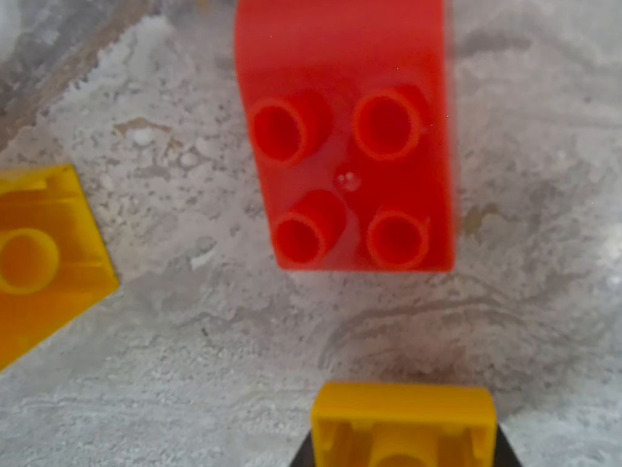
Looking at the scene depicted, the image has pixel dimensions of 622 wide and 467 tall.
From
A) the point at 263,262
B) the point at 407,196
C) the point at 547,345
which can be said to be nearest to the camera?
the point at 407,196

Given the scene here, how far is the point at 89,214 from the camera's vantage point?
116 millimetres

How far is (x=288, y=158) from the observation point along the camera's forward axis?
62 mm

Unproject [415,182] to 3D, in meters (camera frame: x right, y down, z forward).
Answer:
(0.016, -0.007, 0.060)

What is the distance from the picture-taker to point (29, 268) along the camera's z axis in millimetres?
106

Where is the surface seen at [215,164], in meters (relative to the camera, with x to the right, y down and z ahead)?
(-0.020, -0.014, 0.098)

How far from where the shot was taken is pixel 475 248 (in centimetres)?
8.1

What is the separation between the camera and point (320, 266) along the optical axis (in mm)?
73

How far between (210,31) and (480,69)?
0.173 ft

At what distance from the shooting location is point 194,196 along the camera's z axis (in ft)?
0.340

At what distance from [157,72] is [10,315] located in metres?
0.055

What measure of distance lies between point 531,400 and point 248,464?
87 millimetres

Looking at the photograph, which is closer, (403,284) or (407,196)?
(407,196)

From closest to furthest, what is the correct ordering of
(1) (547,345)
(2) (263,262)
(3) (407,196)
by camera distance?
(3) (407,196) → (1) (547,345) → (2) (263,262)

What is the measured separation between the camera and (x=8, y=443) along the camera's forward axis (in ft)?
0.585

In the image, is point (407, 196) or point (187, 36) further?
point (187, 36)

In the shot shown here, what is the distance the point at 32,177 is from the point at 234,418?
76 millimetres

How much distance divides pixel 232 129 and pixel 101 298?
5.6 centimetres

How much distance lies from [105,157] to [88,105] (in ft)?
0.037

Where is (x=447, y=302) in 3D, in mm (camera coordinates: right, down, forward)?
(31, 14, 89)

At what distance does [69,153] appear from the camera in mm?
112

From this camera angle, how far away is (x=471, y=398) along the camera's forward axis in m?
0.071

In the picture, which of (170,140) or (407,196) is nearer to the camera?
(407,196)
